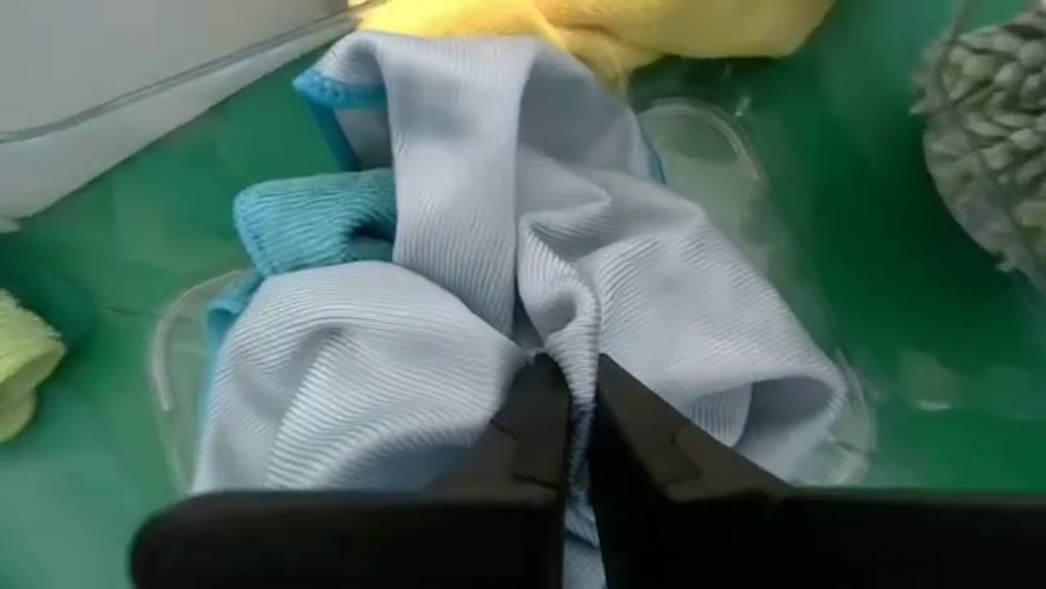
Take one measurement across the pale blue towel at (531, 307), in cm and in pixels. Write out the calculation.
Physical size: about 11.7 cm
Edge pixels: (357, 263), (843, 388)
Size in the image = sqrt((843 - 357)^2 + (388 - 263)^2) = 502 px
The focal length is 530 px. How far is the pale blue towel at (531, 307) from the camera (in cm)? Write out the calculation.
Distance = focal length * physical size / size in the image = 530 * 11.7 / 502 = 12.4 cm
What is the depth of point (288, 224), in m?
0.142
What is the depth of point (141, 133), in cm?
19.2
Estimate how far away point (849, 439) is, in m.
0.179
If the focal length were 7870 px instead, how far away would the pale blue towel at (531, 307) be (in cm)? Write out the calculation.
Distance = focal length * physical size / size in the image = 7870 * 11.7 / 502 = 183.4 cm
